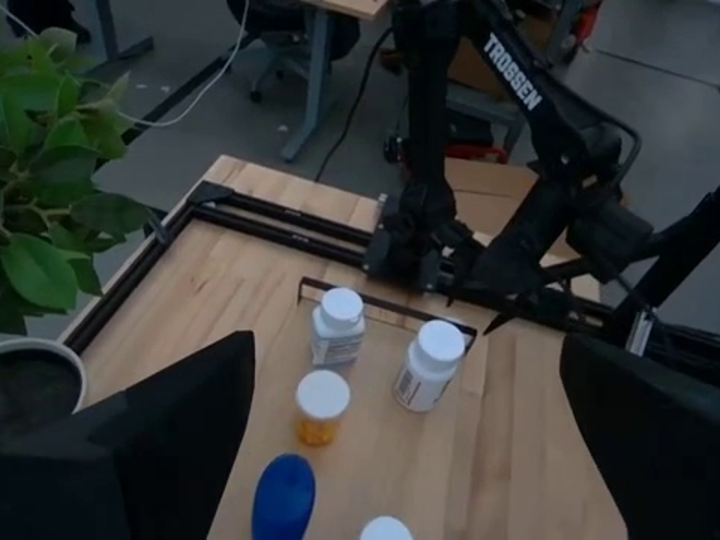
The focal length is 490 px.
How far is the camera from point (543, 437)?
0.65 metres

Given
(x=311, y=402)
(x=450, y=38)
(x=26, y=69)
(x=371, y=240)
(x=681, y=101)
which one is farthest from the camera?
(x=681, y=101)

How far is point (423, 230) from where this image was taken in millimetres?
696

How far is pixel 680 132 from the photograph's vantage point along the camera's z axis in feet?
10.74

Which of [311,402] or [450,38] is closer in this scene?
[311,402]

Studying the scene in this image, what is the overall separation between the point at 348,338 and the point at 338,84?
3.10 m

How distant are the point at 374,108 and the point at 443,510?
2.99 meters

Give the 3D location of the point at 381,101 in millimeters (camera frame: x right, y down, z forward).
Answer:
(147, -1116, 3216)

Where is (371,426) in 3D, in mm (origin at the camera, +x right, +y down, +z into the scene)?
(11, 151, 466)

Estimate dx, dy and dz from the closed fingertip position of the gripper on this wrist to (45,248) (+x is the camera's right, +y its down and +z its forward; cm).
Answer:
(-16.9, -3.1, 13.4)

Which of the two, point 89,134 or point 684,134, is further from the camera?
point 684,134

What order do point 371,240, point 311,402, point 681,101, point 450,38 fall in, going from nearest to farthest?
point 311,402 < point 450,38 < point 371,240 < point 681,101

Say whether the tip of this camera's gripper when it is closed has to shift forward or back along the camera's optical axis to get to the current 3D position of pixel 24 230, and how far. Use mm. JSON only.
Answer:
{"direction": "forward", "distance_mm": 152}

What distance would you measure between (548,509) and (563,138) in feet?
1.45

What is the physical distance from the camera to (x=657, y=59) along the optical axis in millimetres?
3946

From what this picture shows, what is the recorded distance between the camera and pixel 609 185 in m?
0.49

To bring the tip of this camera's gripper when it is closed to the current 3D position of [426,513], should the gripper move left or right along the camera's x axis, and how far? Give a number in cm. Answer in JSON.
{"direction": "right", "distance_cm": 4.5}

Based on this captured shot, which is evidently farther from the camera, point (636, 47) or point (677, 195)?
point (636, 47)

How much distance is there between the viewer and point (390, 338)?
1.779 feet

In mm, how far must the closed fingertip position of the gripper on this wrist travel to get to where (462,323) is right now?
680

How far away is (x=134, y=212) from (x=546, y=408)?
1.989 ft

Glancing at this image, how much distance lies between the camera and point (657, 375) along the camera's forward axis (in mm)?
81

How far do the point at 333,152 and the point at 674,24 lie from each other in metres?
4.18

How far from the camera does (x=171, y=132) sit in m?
2.58

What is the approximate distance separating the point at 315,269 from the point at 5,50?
539 mm

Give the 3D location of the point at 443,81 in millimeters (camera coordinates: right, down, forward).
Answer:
(105, -236, 607)

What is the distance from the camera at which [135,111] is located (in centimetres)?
266.3
